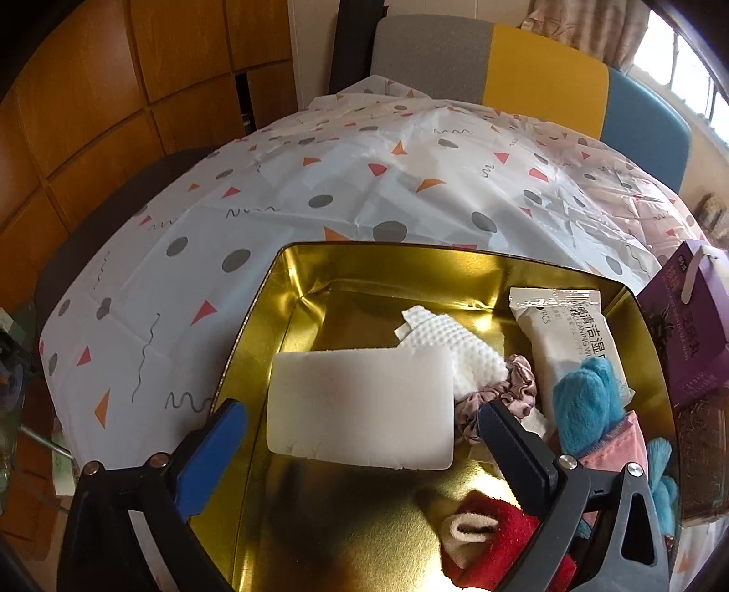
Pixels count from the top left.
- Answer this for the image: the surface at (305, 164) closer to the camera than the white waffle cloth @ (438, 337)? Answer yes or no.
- No.
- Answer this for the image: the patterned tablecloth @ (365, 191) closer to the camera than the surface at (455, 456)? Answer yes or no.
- No.
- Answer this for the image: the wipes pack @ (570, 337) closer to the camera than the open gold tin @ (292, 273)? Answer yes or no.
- Yes.
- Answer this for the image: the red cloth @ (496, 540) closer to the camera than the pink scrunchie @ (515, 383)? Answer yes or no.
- Yes.
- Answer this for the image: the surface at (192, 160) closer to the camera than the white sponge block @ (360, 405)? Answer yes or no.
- No.
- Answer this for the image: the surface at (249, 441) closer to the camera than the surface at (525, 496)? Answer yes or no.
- No.
